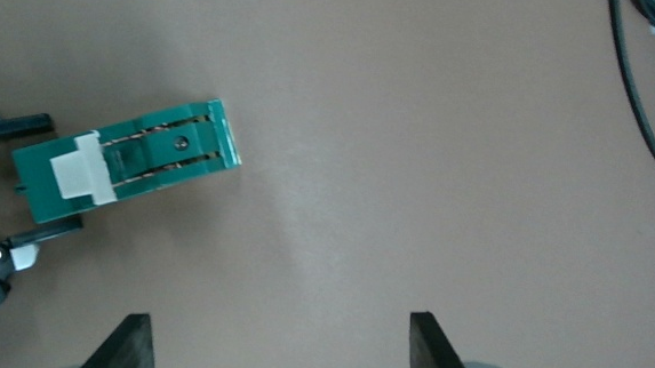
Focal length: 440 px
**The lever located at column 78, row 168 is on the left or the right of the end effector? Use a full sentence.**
Aligning the TCP with the lever located at column 78, row 168 requires a shift to the left.

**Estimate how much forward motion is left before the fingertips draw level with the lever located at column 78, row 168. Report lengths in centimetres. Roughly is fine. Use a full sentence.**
Counting only the direction the gripper points, the lever located at column 78, row 168 is ahead of the jaw tips by 7 centimetres.

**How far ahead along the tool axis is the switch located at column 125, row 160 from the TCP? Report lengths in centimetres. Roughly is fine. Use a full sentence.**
To be level with the switch located at column 125, row 160, the gripper must still advance 9 centimetres.

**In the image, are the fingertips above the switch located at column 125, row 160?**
No.

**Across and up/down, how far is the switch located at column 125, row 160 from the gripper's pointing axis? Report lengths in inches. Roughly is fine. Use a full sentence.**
Aligning the claw with the switch located at column 125, row 160 in the gripper frame takes 4 inches to the left and 2 inches up.

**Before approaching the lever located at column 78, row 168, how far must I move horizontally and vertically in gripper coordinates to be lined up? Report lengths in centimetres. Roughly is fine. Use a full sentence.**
The alignment correction needed for the lever located at column 78, row 168 in gripper coordinates is 11 centimetres to the left and 5 centimetres up.

